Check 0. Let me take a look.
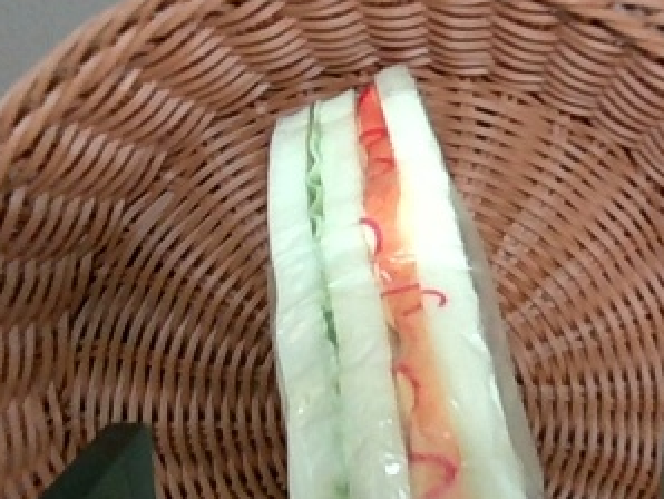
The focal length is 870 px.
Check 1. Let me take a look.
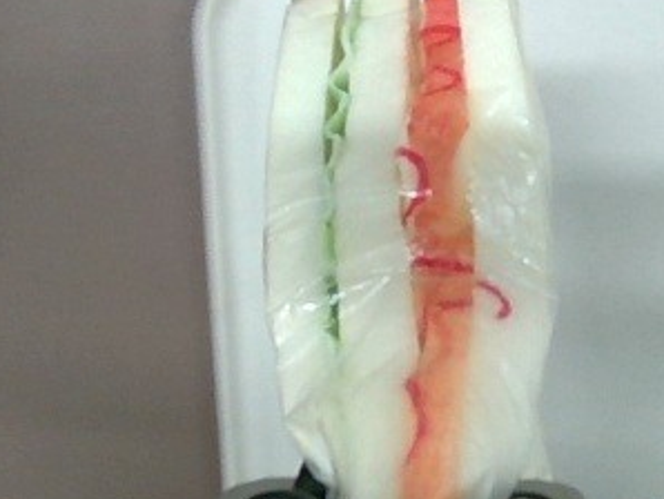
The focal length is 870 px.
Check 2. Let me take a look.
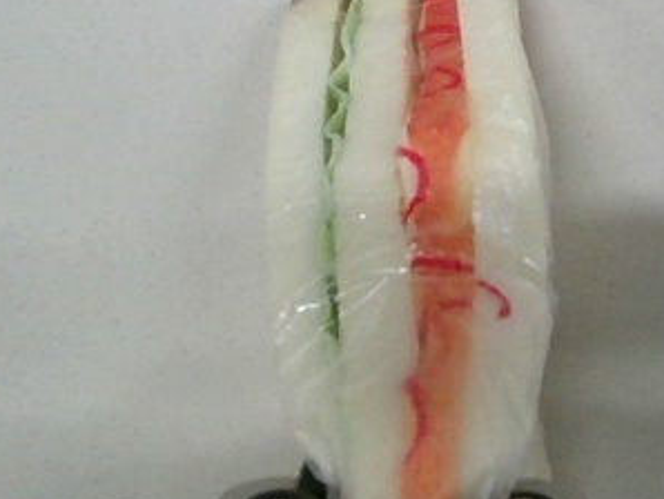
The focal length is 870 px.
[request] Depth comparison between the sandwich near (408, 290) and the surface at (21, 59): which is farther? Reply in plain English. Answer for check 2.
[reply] That would be the surface at (21, 59).
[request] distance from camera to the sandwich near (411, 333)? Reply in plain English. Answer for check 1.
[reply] 13.8 cm or so.
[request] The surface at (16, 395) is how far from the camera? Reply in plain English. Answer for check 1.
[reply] The depth is 41.2 cm.
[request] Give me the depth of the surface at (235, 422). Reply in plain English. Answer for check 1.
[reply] The surface at (235, 422) sits about 39.5 cm away.
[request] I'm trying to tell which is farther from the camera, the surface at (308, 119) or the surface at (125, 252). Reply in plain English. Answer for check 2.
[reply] The surface at (125, 252).
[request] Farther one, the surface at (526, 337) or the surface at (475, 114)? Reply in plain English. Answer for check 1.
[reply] The more distant is the surface at (475, 114).
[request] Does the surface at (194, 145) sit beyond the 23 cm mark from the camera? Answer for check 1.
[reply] yes
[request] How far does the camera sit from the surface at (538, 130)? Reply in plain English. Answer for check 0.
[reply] 28.0 cm, roughly.
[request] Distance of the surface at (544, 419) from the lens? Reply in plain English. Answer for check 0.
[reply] It's 28.8 cm away.
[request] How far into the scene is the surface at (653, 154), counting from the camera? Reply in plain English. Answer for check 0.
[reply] Roughly 26.9 cm from the viewpoint.
